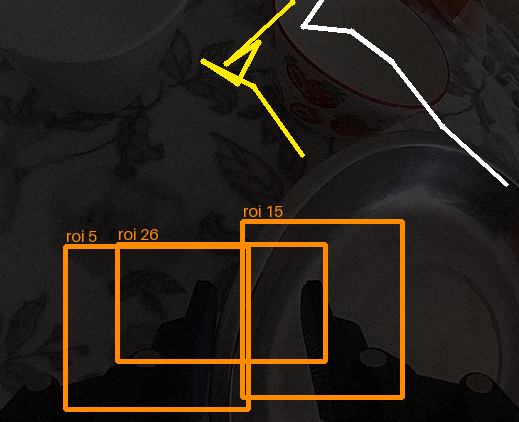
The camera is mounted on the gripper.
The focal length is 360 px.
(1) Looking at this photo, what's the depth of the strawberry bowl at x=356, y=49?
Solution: About 0.24 metres.
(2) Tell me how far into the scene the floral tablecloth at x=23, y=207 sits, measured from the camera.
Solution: About 0.16 metres.
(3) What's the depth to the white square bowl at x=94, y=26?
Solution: About 0.20 metres.
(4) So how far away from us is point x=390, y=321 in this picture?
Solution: About 0.16 metres.
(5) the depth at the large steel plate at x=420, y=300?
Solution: About 0.17 metres.
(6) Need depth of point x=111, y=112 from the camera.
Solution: About 0.19 metres.
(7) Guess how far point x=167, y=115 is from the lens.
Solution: About 0.20 metres.
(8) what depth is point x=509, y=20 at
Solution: About 0.39 metres.
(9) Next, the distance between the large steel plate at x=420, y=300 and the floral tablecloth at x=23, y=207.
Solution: About 0.21 metres.
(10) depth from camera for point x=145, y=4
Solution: About 0.20 metres.
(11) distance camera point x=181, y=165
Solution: About 0.19 metres.
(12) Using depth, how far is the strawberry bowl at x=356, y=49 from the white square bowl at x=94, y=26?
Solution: About 0.19 metres.
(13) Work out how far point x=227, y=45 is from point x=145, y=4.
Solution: About 0.06 metres.
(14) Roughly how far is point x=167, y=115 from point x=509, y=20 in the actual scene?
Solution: About 0.53 metres.
